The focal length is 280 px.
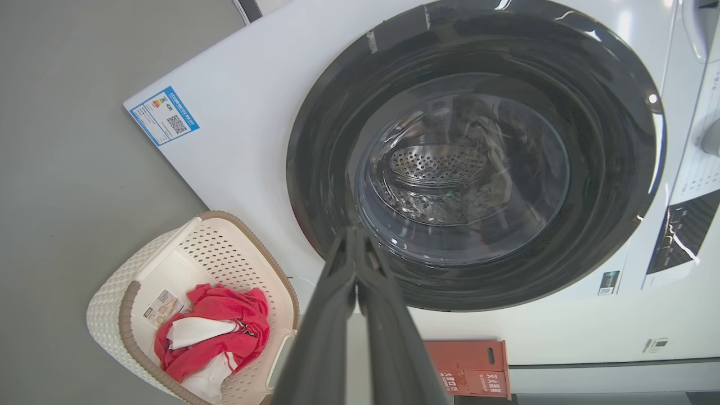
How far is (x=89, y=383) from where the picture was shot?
332 millimetres

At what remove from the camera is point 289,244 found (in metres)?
0.547

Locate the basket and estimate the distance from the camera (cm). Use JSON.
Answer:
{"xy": [225, 247], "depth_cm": 47.8}

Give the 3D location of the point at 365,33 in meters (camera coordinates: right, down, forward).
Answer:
(0.007, -0.169, 0.285)

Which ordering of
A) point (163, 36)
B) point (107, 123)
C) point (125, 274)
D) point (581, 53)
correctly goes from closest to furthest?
point (581, 53)
point (125, 274)
point (107, 123)
point (163, 36)

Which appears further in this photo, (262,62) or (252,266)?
(252,266)

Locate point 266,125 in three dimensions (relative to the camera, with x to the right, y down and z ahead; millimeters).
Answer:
(-133, -99, 391)

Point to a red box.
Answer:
(469, 368)

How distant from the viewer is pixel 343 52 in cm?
29.9

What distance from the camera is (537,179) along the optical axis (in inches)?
14.77

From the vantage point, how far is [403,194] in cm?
45.5

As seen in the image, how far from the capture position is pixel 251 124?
0.395 m

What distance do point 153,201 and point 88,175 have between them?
96mm

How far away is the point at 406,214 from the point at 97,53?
0.578 metres

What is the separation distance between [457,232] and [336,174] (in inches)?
9.42

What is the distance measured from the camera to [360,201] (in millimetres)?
447

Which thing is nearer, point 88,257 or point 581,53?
point 581,53

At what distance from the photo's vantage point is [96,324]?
0.324m

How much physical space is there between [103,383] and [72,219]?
229mm
